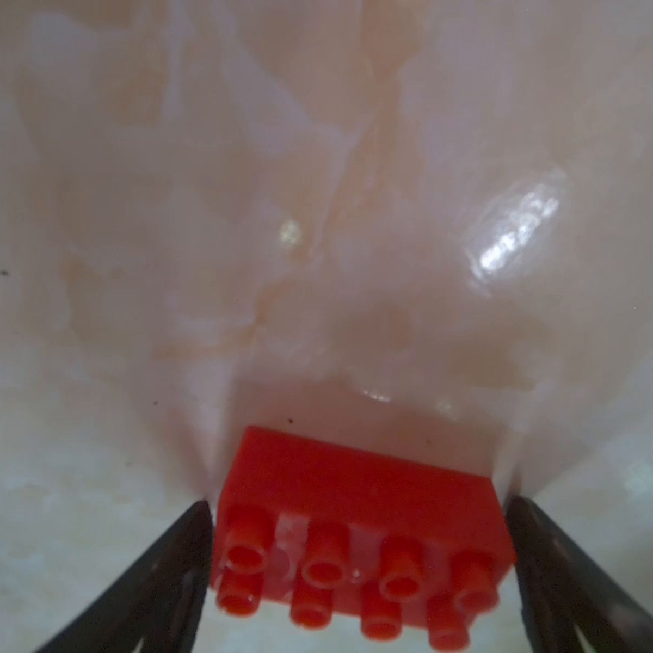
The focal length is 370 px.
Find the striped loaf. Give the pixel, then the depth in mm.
No striped loaf in this image
